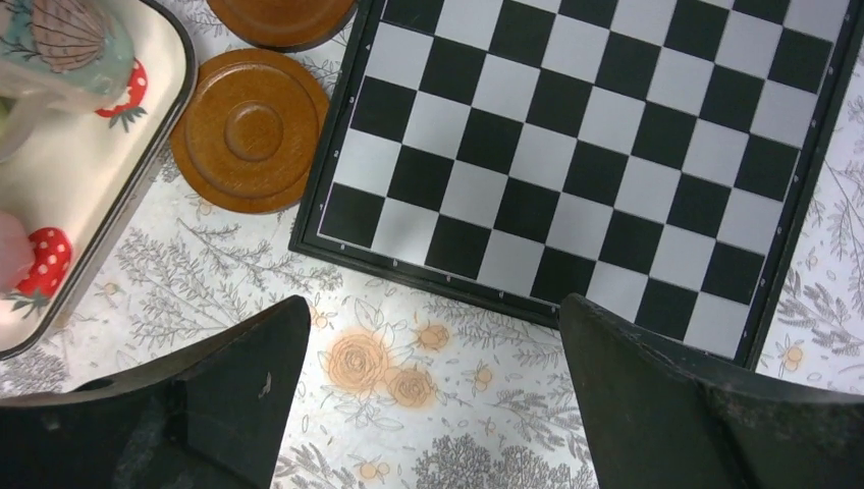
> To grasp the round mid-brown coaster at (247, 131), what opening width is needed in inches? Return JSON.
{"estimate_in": 3.5}
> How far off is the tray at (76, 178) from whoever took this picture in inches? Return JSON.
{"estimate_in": 11.8}
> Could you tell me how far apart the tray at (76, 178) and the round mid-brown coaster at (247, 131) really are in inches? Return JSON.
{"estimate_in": 4.9}
